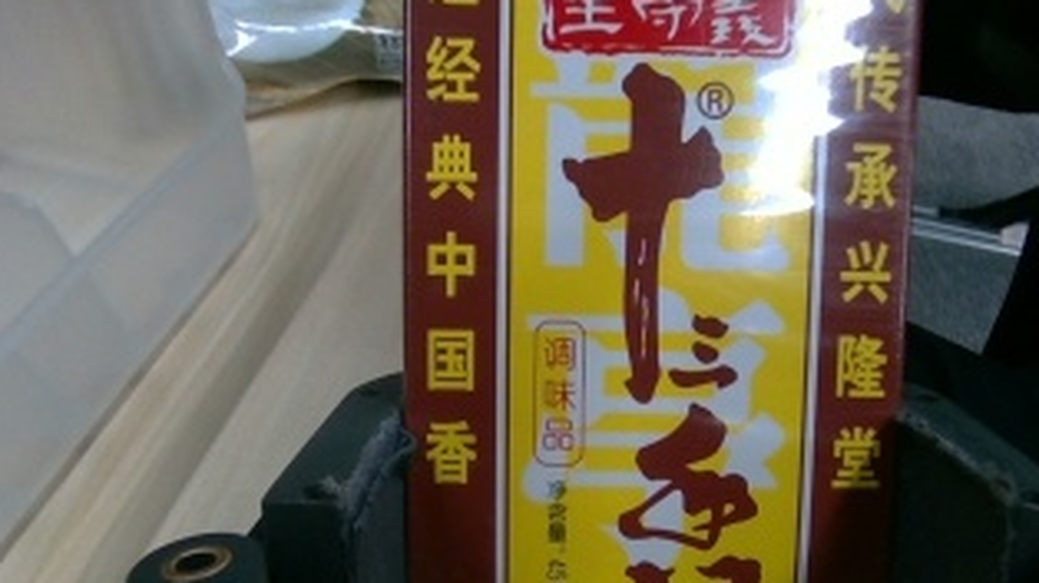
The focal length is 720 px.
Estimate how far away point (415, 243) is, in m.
0.09
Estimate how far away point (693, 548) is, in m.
0.09
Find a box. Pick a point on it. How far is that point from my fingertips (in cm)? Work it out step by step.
Where the fingertips would meet: pixel (637, 425), depth ≈ 11.4 cm
Box: pixel (660, 124), depth ≈ 8.4 cm
Ahead = object depth - fingertip depth = 8.4 - 11.4 = -3.0 cm
Right of the fingertips ≈ 0.0 cm
Down from the fingertips ≈ -3.7 cm
Straight-line distance = sqrt(ahead^2 + right^2 + down^2) = sqrt((-3.0)^2 + 0.0^2 + (-3.7)^2) = 4.8 cm
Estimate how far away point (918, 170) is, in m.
1.64
